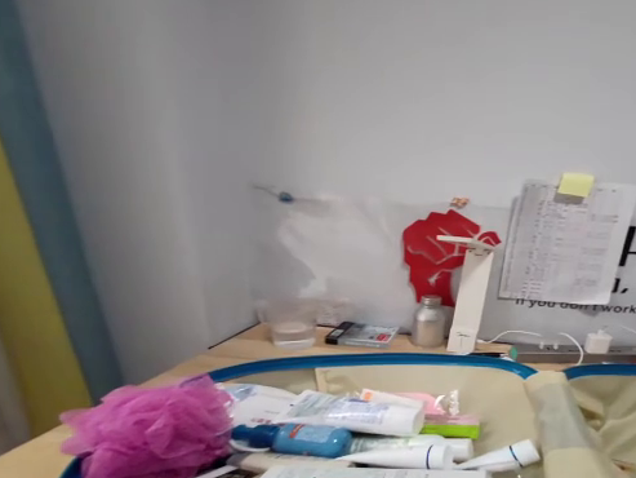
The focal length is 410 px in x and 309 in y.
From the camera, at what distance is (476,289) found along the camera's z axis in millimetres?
733

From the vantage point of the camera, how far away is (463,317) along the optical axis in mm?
742

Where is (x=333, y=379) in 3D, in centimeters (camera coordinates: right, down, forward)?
(1.6, 23.2, 51.3)

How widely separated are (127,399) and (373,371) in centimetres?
24.3

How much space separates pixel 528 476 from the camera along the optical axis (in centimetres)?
28.0

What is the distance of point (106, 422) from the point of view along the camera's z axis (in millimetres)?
378

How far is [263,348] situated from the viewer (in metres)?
0.831

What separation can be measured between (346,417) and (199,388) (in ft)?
0.474

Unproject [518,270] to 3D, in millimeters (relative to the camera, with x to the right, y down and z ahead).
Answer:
(380, 71, 726)

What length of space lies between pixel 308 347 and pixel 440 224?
412mm

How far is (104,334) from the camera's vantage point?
3.084ft

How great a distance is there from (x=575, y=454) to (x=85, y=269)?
0.877 metres

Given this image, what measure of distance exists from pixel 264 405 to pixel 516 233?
551 mm

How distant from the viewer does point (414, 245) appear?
2.673ft

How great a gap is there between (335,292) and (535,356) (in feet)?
1.632

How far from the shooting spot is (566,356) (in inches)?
25.26

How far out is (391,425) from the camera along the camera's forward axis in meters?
0.377

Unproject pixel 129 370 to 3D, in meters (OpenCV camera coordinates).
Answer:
(-0.354, 0.354, 0.954)
